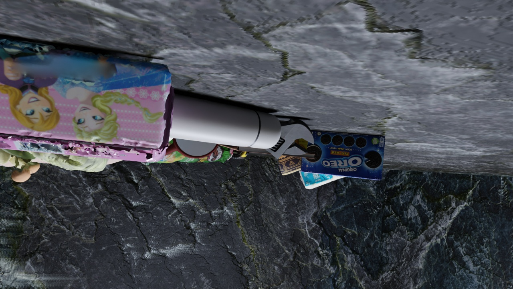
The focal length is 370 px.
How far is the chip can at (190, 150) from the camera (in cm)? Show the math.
Edges: (166, 152), (233, 150)
Actual span parallel to the image plane ≈ 15.2 cm
Apparent span = √((233 - 166)² + (152 - 150)²) = 67 px
Depth = focal length × actual span / apparent span = 370 × 15.2 / 67 = 83.9 cm
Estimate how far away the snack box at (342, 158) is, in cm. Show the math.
Edges: (302, 158), (382, 166)
Actual span parallel to the image plane ≈ 15.3 cm
Apparent span = √((382 - 302)² + (166 - 158)²) = 80 px
Depth = focal length × actual span / apparent span = 370 × 15.3 / 80 = 70.8 cm
